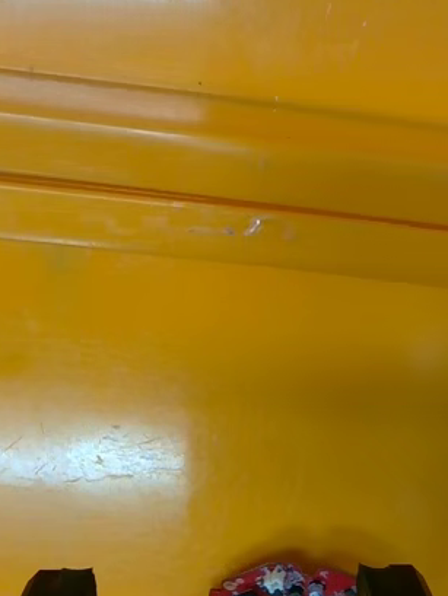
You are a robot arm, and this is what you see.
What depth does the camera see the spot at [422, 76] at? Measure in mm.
Looks like 188 mm.
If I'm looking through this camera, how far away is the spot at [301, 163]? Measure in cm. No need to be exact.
I'd estimate 14 cm.
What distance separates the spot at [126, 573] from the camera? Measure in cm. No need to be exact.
Its depth is about 27 cm.
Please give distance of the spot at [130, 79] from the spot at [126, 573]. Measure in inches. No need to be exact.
It's about 9 in.
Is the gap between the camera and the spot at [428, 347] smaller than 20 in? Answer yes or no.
yes
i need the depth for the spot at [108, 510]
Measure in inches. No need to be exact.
It's 10 in away.
